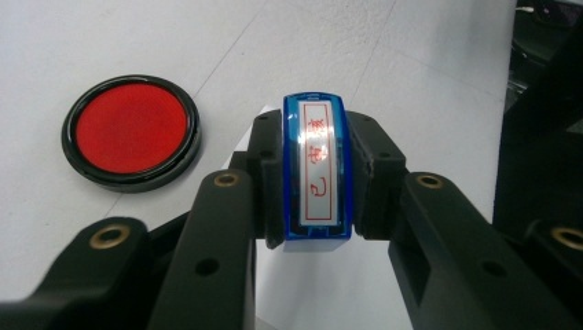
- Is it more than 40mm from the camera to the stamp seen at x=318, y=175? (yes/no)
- yes
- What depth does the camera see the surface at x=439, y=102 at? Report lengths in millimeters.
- about 215mm
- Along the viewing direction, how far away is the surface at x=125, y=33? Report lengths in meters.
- about 0.199m
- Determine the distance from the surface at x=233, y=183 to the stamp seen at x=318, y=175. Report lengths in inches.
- about 0.9in
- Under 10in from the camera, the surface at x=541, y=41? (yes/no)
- no
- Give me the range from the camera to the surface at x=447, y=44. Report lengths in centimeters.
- about 24.2cm
